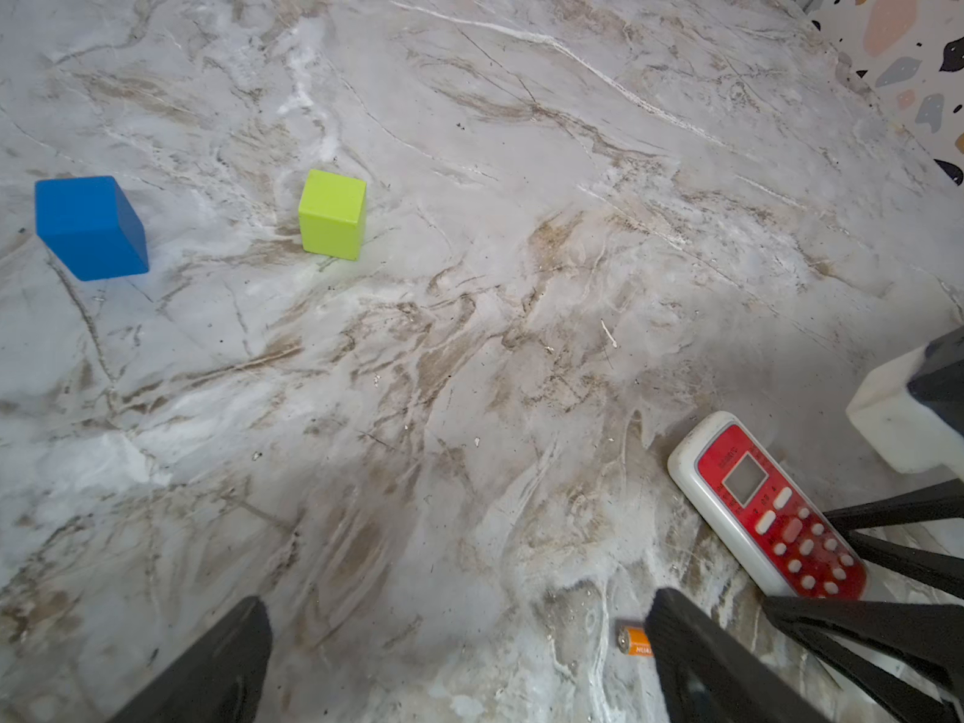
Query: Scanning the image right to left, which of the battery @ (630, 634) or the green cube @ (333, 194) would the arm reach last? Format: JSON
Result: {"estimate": "the green cube"}
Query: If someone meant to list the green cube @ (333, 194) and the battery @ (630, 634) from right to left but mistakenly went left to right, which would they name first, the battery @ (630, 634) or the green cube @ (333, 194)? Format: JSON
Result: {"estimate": "the green cube"}
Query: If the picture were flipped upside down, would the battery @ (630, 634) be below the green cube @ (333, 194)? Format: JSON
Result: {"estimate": "no"}
